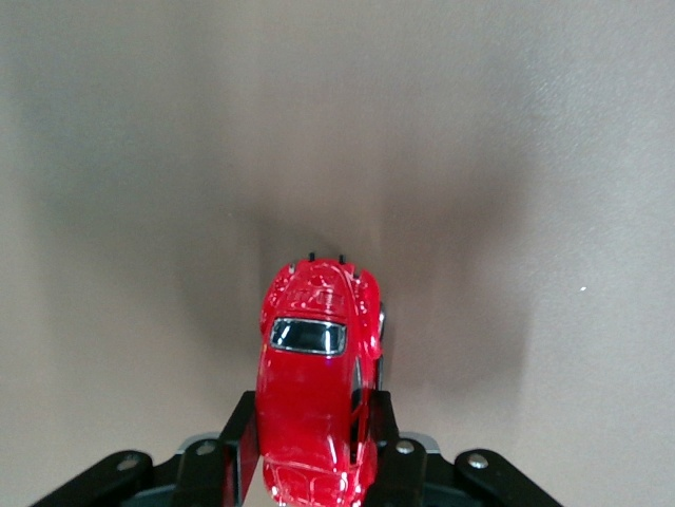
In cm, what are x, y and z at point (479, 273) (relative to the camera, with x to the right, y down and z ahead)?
(4.8, 0.5, 14.1)

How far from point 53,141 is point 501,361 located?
0.688 ft

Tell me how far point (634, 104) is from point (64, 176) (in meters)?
0.221

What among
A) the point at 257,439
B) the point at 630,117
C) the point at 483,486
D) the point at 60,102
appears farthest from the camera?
the point at 60,102

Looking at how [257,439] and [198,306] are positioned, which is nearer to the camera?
[257,439]

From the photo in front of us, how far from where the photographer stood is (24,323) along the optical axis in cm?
21.4

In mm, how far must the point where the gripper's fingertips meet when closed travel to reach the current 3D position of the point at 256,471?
52

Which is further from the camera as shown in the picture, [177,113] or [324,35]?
[177,113]

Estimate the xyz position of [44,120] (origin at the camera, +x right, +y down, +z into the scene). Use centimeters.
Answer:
(-13.2, -6.1, 18.0)

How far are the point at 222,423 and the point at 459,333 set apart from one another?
0.387 ft

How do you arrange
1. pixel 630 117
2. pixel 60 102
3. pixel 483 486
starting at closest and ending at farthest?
1. pixel 483 486
2. pixel 630 117
3. pixel 60 102

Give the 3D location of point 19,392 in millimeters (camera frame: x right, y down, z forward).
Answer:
(-181, 75, 228)

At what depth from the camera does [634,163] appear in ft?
0.397

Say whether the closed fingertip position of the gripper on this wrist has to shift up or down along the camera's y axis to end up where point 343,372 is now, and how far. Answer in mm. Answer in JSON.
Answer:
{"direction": "up", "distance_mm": 26}

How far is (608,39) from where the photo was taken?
11.6 centimetres

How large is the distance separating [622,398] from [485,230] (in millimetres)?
73

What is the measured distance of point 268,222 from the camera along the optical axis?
0.159 metres

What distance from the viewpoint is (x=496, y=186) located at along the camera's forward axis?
13.3 cm

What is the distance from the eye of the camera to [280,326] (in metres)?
0.134

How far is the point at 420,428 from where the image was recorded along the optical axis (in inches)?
6.32

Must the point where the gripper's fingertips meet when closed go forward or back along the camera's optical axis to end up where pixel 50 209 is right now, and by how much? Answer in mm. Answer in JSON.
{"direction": "forward", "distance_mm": 27}

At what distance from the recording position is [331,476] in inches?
5.28

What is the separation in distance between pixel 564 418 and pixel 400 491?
8.6cm

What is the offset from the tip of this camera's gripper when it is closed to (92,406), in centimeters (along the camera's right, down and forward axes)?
(-12.0, 1.6, 4.9)

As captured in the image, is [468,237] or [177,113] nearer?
[468,237]

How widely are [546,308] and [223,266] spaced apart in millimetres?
124

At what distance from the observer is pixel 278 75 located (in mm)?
146
